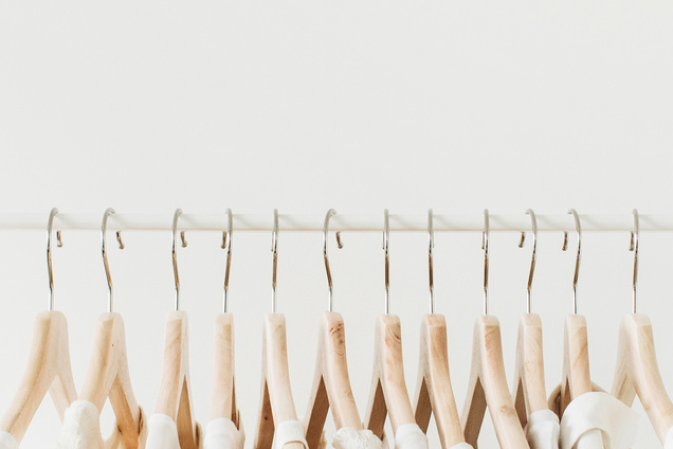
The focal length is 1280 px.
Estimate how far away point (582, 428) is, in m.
0.860
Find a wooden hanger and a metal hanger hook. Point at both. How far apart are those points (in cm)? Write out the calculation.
Wooden hanger: pixel (658, 400), depth: about 89.5 cm
Metal hanger hook: pixel (485, 267), depth: about 92.2 cm
Gap across the image: about 15.1 cm
Depth gap = 92.2 - 89.5 = 2.7 cm
Straight-line distance = sqrt(gap across the image^2 + depth gap^2) = sqrt(15.1^2 + 2.7^2) = 15.3 cm
